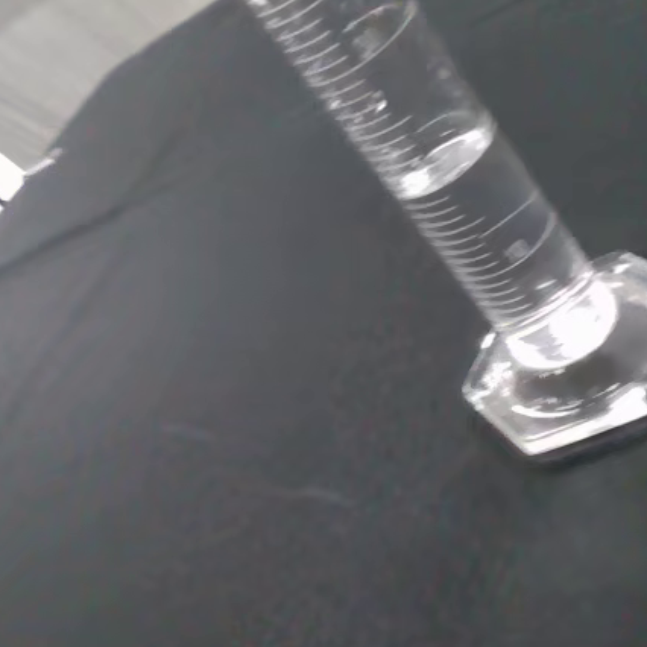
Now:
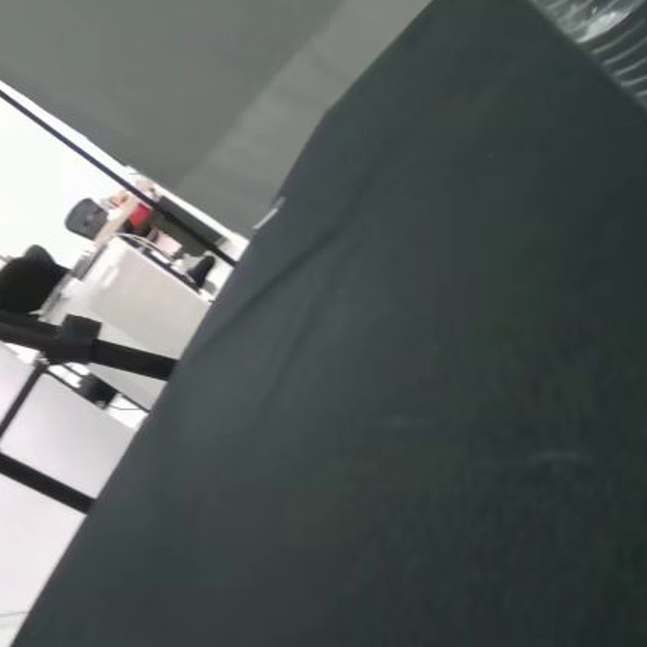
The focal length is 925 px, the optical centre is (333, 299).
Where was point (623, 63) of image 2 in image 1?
[428, 220]
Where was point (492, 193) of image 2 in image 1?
[286, 221]
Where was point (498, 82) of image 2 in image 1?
[300, 105]
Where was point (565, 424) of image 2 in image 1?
[331, 467]
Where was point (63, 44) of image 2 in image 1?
out of view
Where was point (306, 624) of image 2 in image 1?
[70, 612]
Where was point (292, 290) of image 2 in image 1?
[70, 259]
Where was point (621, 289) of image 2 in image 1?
[390, 353]
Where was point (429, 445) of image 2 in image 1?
[206, 460]
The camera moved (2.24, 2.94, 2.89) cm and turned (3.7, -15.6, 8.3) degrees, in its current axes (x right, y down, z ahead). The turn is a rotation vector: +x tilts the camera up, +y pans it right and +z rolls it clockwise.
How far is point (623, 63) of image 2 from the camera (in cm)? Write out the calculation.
Match in image 1: (428, 220)
Lens distortion: small
Corrected for the turn = (428, 220) rotated by (-3.7, 15.6, -8.3) degrees = (686, 244)
Disparity in y = 244 − 63 = 181 px
Pixels from centre = 244 − 299 = -55 px
Depth = (focal length × move down − pixels from centre × move ahead) / disparity = (925 × 2.94 − (-55) × 2.89) / 181 = (2719.5 − (-158.95)) / 181 = 2878.45 / 181 = 15.9 cm
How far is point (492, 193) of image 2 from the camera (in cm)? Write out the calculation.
Match in image 1: (286, 221)
Lens distortion: small
Corrected for the turn = (286, 221) rotated by (-3.7, 15.6, -8.3) degrees = (533, 269)
Disparity in y = 269 − 193 = 76 px
Pixels from centre = 269 − 299 = -30 px
Depth = (focal length × move down − pixels from centre × move ahead) / disparity = (925 × 2.94 − (-30) × 2.89) / 76 = (2719.5 − (-86.7)) / 76 = 2806.2 / 76 = 36.9 cm
